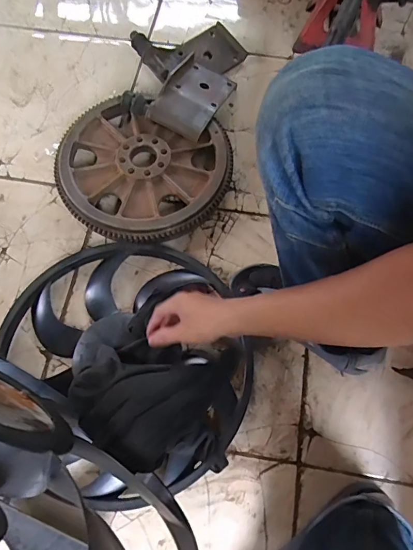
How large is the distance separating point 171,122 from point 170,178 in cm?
11.2

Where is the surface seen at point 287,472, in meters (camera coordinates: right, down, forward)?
(0.116, 0.284, 0.598)

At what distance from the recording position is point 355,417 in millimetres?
629

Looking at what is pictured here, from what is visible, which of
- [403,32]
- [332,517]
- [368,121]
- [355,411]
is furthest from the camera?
[403,32]

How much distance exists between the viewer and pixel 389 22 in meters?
0.944

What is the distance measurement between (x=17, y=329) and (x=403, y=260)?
58.5 cm

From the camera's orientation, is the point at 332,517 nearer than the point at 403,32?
Yes

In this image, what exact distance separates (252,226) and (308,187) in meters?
0.420

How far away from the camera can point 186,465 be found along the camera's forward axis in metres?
0.583

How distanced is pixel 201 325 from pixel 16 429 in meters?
0.214

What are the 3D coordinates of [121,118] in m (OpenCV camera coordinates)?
(-0.174, -0.319, 0.834)

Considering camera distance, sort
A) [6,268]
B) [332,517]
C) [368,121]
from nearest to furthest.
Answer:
1. [368,121]
2. [332,517]
3. [6,268]

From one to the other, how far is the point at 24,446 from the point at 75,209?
466 mm

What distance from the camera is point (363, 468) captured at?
23.66 inches

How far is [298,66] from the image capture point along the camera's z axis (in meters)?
0.297

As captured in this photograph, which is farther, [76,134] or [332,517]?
[76,134]

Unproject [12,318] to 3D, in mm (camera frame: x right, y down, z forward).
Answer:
(-317, 70, 673)

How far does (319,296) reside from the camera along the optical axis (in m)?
0.383

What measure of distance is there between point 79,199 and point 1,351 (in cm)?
27.7

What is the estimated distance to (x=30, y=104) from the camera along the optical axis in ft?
2.715

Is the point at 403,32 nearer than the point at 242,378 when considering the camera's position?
No

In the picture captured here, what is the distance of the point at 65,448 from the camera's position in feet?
1.232

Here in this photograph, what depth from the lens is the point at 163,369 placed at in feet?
1.677
